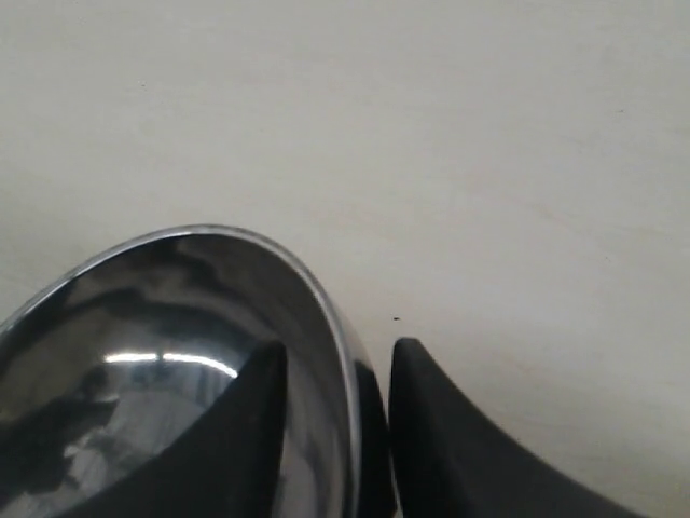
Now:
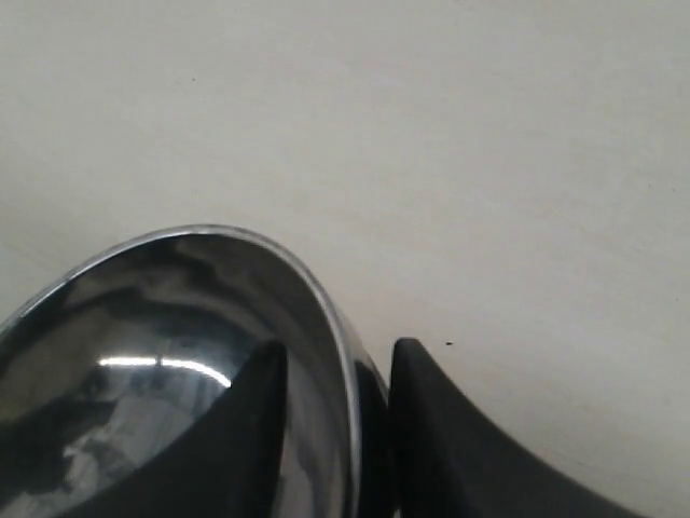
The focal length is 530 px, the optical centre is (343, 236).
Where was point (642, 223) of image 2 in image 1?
[576, 191]
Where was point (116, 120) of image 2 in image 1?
[77, 136]
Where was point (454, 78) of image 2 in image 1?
[396, 66]
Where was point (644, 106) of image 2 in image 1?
[576, 77]
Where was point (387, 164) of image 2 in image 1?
[336, 156]
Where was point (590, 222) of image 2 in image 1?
[528, 195]
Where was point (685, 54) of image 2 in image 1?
[615, 22]
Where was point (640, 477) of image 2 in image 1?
[580, 429]
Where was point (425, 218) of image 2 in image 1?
[374, 205]
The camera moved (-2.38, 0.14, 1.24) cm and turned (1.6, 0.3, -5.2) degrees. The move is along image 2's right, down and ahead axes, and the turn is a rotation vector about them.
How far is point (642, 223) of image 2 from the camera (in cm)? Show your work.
Match in image 1: (576, 191)
Lens distortion: small
Without the rotation = (576, 191) rotated by (-1.6, -0.3, 5.2) degrees = (575, 227)
Shift in x = 575 - 642 = -67 px
Pixels from centre = 575 - 343 = 232 px
Depth = (focal length * move right - pixels from centre * move ahead) / shift = (530 * (-2.38) - 232 * 1.24) / (-67) = (-1261.4 - 287.68) / (-67) = -1549.08 / (-67) = 23.1 cm
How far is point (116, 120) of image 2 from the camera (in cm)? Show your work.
Match in image 1: (77, 136)
Lens distortion: small
Without the rotation = (77, 136) rotated by (-1.6, -0.3, 5.2) degrees = (84, 127)
Shift in x = 84 - 116 = -32 px
Pixels from centre = 84 - 343 = -259 px
Depth = (focal length * move right - pixels from centre * move ahead) / shift = (530 * (-2.38) - (-259) * 1.24) / (-32) = (-1261.4 - (-321.16)) / (-32) = -940.24 / (-32) = 29.4 cm
